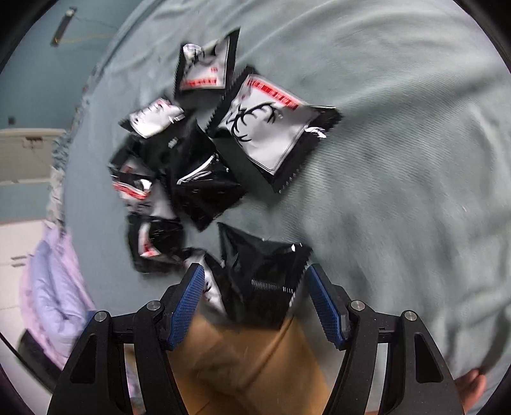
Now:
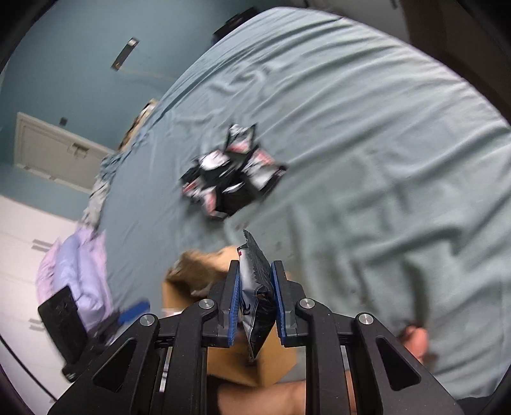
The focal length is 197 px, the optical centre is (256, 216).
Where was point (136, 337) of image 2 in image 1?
on the gripper
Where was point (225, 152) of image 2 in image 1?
[177, 95]
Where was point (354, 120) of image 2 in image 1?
out of view
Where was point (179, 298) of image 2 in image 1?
hidden
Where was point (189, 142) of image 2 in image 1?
[128, 95]
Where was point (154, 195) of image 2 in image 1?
[97, 183]
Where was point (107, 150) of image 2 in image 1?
[63, 131]
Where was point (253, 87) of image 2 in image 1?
out of view
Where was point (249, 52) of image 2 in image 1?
out of view
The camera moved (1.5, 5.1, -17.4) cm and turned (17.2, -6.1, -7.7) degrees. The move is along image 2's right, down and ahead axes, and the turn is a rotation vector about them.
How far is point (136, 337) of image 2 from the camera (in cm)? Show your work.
In image 1: it moves with the camera, so can't triangulate
Estimated depth ≈ 5.2 cm
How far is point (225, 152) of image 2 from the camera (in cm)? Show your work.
In image 1: (177, 95)
Lens distortion: too large to triangulate
Estimated depth ≈ 35.9 cm
